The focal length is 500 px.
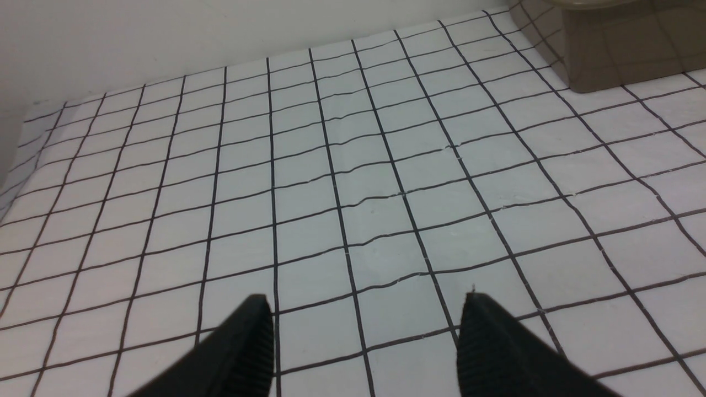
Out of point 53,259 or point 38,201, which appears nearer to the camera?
point 53,259

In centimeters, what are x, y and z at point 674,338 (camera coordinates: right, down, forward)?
(15.3, 6.4, 24.0)

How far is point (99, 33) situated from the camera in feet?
1.73

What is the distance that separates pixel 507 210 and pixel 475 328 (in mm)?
230

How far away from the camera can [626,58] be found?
0.37 meters

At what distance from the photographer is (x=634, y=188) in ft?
1.03

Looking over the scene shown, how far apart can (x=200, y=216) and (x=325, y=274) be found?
0.12 m

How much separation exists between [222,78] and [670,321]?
46.2cm

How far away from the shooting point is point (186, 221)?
37.1 cm

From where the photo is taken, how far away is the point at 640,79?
0.39 m

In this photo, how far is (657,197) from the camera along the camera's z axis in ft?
1.00

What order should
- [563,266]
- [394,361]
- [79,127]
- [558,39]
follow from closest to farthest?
[394,361], [563,266], [558,39], [79,127]

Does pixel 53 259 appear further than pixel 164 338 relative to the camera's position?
Yes

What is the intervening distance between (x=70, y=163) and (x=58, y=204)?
62mm

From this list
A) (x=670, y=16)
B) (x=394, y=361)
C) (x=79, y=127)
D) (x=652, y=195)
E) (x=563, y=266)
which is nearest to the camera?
(x=394, y=361)

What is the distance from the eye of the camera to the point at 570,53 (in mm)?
379

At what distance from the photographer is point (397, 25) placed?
1.807 ft

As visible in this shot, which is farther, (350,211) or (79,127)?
(79,127)

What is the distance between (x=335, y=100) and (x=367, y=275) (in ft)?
0.70

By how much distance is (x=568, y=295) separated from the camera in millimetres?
267

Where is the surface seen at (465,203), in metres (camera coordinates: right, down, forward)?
(0.073, -0.001, 0.331)

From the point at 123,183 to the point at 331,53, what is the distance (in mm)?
250

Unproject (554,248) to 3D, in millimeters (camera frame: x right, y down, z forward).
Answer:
(116, 25, 291)
